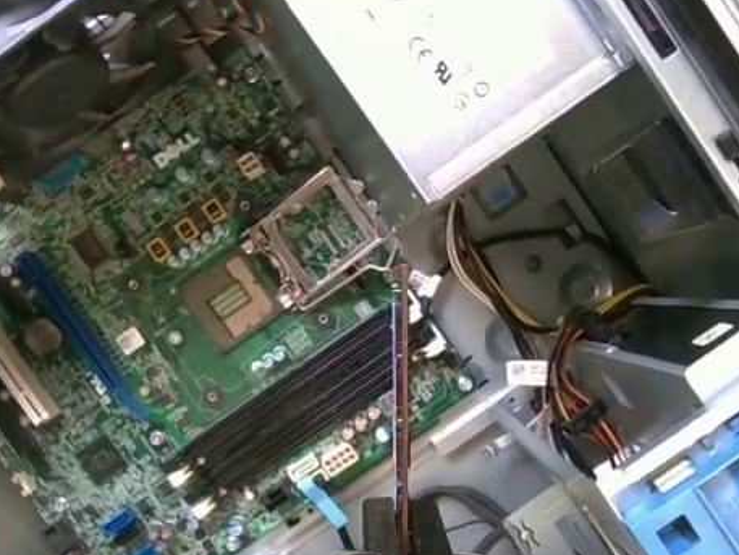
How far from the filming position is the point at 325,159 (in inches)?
13.98

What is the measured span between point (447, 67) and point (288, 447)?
0.219 meters

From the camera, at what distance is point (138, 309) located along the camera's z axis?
34.8cm

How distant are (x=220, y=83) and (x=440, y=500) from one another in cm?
26.0

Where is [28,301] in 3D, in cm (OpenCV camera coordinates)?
(-18.7, 1.3, 34.5)

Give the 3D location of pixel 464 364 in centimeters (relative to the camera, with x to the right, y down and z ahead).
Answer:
(5.2, 4.8, 35.1)

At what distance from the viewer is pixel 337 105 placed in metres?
0.256

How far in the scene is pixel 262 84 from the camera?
35.2 cm

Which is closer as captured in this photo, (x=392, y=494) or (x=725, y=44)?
(x=725, y=44)

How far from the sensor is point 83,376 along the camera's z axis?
0.346 metres

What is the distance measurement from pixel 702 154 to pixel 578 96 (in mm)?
43

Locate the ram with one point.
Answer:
(401, 397)

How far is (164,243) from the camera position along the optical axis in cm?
34.2

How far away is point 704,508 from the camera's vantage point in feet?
0.647

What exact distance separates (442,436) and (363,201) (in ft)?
0.454

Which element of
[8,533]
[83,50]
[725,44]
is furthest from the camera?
[8,533]

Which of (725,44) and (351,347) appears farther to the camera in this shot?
(351,347)

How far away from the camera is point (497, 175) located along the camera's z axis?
0.362 metres
